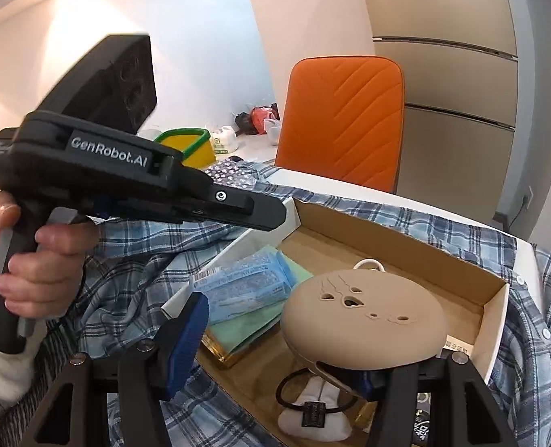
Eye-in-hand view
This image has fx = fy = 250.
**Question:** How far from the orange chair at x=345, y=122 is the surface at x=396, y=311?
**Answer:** 507 millimetres

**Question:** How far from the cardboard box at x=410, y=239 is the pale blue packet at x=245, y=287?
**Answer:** 146 millimetres

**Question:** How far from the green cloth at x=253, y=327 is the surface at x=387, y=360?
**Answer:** 127 millimetres

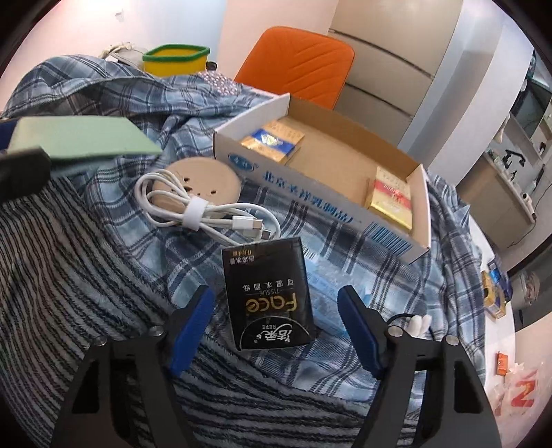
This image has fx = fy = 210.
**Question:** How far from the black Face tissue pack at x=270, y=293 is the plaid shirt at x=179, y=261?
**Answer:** 70 millimetres

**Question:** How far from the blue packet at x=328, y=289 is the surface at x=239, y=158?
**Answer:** 145 millimetres

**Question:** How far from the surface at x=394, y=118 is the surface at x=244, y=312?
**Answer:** 1081 millimetres

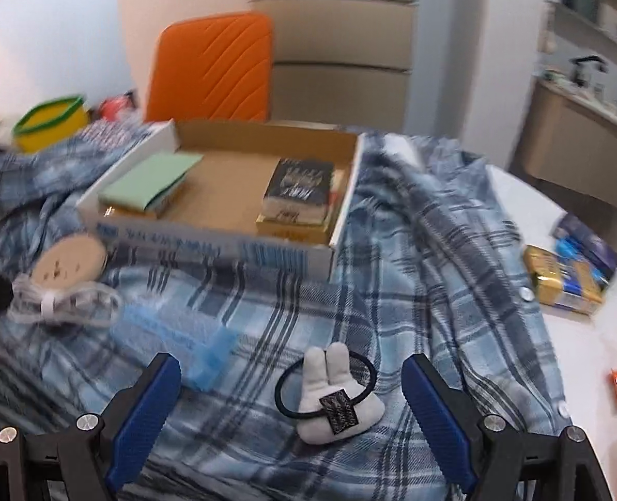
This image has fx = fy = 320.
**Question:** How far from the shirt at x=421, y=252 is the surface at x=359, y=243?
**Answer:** 51 millimetres

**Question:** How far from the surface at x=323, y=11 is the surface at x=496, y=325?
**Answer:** 1008 millimetres

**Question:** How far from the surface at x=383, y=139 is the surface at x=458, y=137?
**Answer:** 901 millimetres

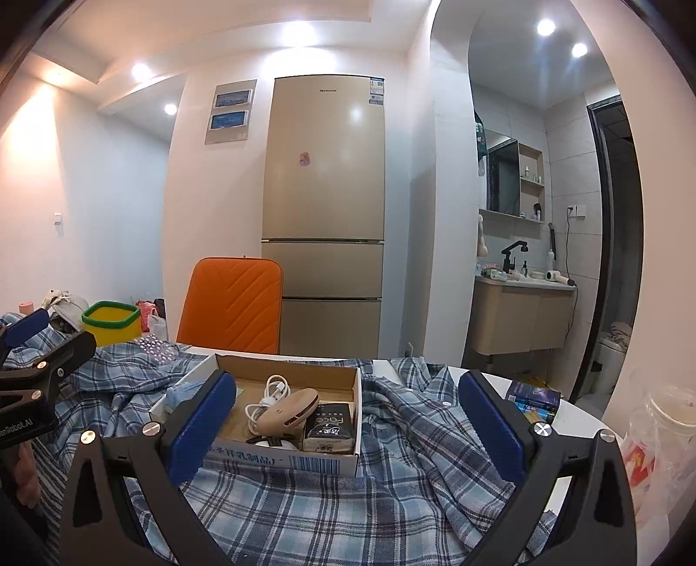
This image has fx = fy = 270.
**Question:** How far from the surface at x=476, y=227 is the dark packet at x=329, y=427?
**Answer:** 1232 millimetres

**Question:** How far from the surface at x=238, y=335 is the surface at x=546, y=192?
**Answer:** 2247 millimetres

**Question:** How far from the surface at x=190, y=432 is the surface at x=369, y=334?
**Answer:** 1136 millimetres

